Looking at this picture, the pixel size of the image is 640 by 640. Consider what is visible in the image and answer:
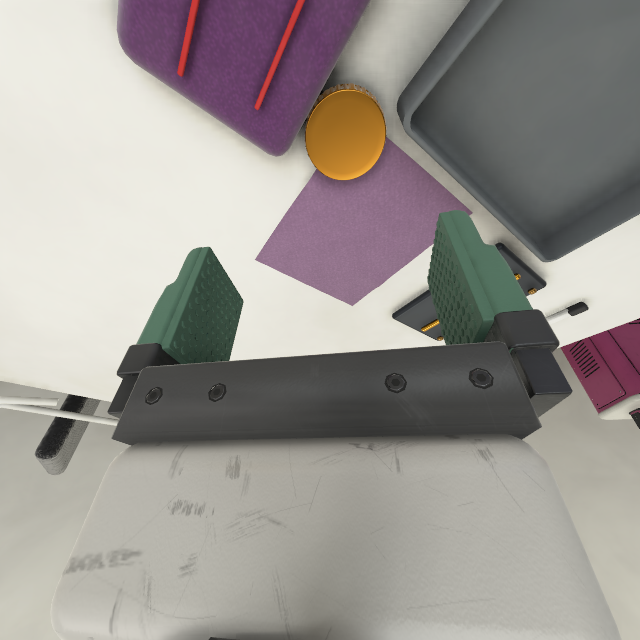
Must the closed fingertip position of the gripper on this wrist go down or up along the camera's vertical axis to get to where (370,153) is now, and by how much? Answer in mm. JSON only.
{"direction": "up", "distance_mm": 97}

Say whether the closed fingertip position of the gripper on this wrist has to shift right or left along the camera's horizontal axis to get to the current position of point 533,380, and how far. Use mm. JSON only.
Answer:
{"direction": "right", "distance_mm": 47}

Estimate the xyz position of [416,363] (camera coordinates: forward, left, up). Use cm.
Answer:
(6.4, -2.2, -1.0)

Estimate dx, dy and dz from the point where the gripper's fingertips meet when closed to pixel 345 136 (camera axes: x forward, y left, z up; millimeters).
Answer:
(67, -16, 104)

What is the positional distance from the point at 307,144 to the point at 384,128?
55 mm

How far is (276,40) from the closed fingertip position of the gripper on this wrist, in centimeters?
13.0

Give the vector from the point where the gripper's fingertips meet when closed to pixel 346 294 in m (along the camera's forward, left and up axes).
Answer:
(0.219, -0.031, 0.006)

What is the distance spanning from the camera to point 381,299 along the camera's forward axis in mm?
355

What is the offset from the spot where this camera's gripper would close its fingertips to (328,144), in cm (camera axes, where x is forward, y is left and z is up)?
(7.1, -0.4, 10.1)

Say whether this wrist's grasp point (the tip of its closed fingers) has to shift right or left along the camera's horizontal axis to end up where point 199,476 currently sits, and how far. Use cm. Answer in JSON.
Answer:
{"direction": "left", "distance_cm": 2.7}

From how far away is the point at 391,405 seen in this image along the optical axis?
2.34 inches

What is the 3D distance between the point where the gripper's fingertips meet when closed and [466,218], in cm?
5.9

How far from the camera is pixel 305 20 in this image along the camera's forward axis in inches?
5.68

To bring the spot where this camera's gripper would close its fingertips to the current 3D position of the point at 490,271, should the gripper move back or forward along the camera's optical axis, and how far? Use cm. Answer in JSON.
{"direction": "back", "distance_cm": 4.5}

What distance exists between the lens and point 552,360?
0.216ft

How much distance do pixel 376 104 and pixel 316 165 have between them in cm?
5.5

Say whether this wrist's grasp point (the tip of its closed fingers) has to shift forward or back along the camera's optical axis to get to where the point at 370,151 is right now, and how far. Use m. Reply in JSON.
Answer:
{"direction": "forward", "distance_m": 0.074}

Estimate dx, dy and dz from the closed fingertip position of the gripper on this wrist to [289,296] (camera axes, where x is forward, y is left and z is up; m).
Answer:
(0.225, 0.041, 0.004)

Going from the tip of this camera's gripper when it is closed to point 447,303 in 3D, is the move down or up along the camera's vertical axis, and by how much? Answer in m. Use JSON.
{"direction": "down", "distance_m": 0.020}

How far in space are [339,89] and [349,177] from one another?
0.055m
